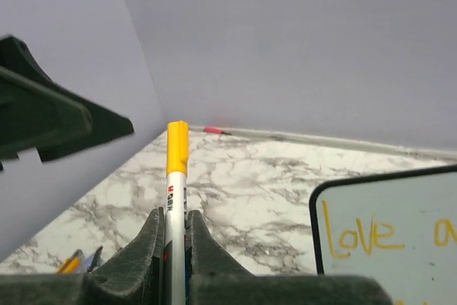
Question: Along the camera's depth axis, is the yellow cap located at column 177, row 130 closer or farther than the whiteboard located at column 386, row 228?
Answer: Closer.

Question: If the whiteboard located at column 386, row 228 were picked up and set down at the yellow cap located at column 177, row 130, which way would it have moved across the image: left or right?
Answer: Left.

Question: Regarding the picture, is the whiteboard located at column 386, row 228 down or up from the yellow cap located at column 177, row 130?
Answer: Down.

